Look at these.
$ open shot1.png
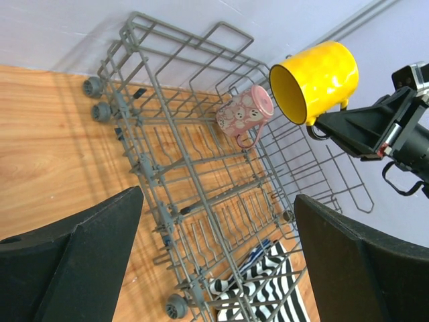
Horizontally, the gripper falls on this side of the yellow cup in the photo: left
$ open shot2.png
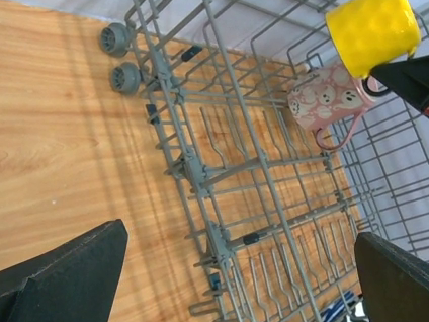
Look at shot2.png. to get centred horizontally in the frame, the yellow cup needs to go left.
